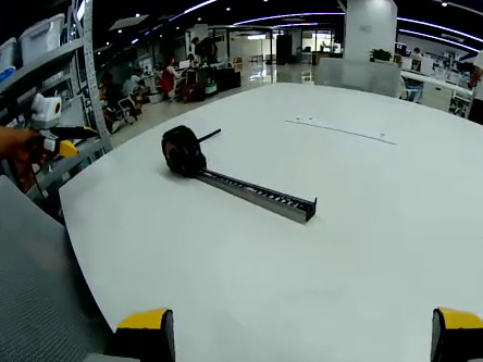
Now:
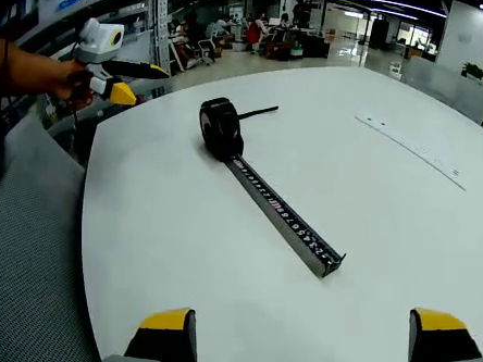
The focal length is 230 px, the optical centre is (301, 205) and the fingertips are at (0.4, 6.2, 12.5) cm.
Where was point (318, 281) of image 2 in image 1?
[301, 225]
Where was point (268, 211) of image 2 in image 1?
[246, 196]
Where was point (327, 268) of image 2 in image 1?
[308, 212]
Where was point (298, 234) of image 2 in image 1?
[275, 200]
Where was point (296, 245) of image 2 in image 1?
[276, 209]
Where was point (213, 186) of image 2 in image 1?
[191, 197]
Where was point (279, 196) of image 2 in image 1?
[249, 183]
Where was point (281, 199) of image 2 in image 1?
[252, 184]
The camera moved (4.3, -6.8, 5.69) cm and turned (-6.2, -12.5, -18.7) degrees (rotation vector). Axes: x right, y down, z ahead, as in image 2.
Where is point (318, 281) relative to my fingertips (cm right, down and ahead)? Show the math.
Match in image 1: (301, 225)
Lens distortion: small
Without the rotation = (301, 225) rotated by (6.2, 12.5, 18.7) degrees = (349, 208)
Shift in y = 208 - 281 = -73 px
Pixels from centre = 208 - 205 = 3 px
Depth = (focal length * move down - pixels from centre * move ahead) / shift = (230 * (-6.8) - 3 * 5.69) / (-73) = (-1564 - 17.07) / (-73) = -1581.07 / (-73) = 21.7 cm
Right of the camera: about 1.6 cm
Down from the camera: about 7.4 cm
Offset = (right, down, depth) - fingertips = (1.6, 7.4, 21.7) - (0.4, 6.2, 12.5) = (1.2, 1.2, 9.2) cm
Between the fingers? no
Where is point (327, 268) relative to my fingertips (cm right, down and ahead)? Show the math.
Match in image 1: (308, 212)
Lens distortion: small
Without the rotation = (308, 212) rotated by (6.2, 12.5, 18.7) degrees = (360, 198)
Shift in y = 198 - 268 = -70 px
Pixels from centre = 198 - 205 = -7 px
Depth = (focal length * move down - pixels from centre * move ahead) / shift = (230 * (-6.8) - (-7) * 5.69) / (-70) = (-1564 - (-39.83)) / (-70) = -1524.17 / (-70) = 21.8 cm
Right of the camera: about 2.5 cm
Down from the camera: about 6.1 cm
Offset = (right, down, depth) - fingertips = (2.5, 6.1, 21.8) - (0.4, 6.2, 12.5) = (2.1, -0.1, 9.3) cm
Between the fingers? no
